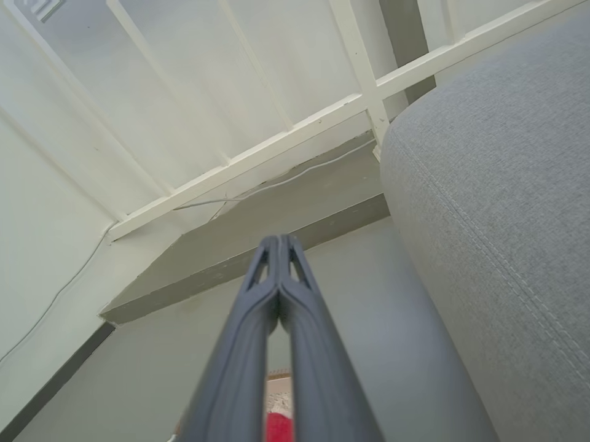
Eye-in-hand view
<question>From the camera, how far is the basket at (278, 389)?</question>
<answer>Approximately 0.445 m.</answer>
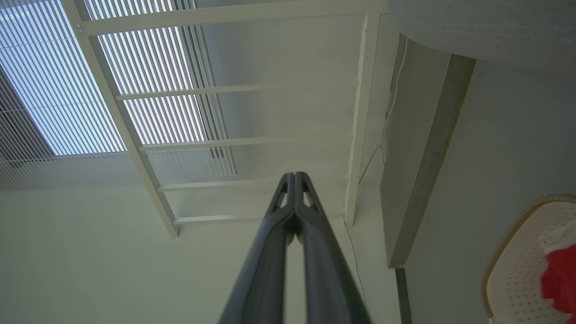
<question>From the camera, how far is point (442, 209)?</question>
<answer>Approximately 0.705 m.</answer>
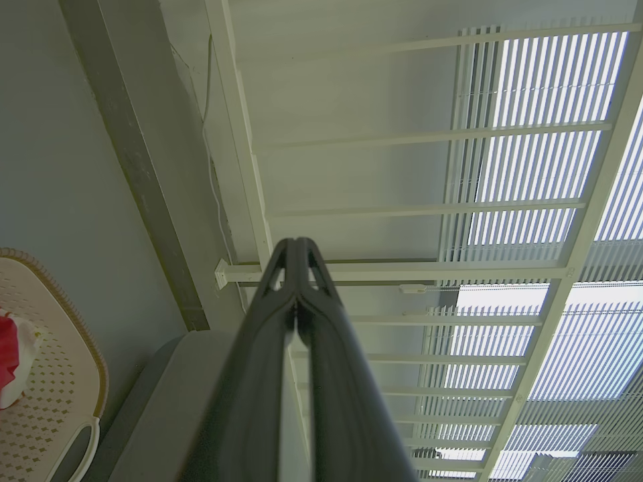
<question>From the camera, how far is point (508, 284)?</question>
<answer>Approximately 1.033 m.</answer>
